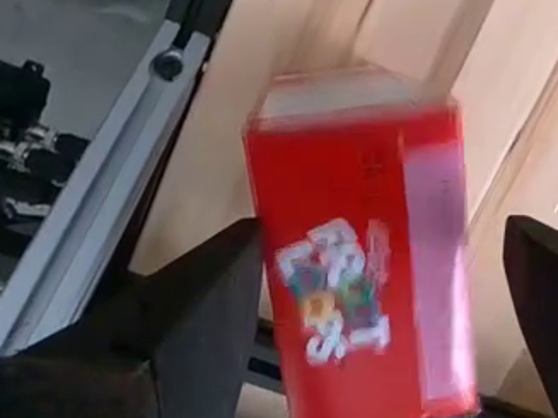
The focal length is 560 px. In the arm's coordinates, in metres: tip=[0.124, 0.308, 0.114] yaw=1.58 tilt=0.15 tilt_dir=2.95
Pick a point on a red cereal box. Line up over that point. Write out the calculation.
Red cereal box: pixel (366, 255)
Spot straight below the gripper: (389, 236)
Offset right in the picture ≈ -0.005 m
Offset up in the picture ≈ -0.004 m
Picture right, in the arm's axes = (cos(yaw), sin(yaw)) = (cos(1.58), sin(1.58)) = (-0.009, 1.000)
Picture up, in the arm's axes = (-sin(yaw), cos(yaw)) = (-1.000, -0.009)
Move = offset right × picture right + offset up × picture up = -0.005 × (-0.009, 1.000) + (-0.004) × (-1.000, -0.009) = (0.004, -0.005) m
Target = tip + move = (0.124, 0.308) + (0.004, -0.005) = (0.128, 0.303) m
Length of the move = √(0.004² + (-0.005)²) = 0.006 m
Lined up to begin with (within 0.02 m)? 0.006 < 0.02, so yes
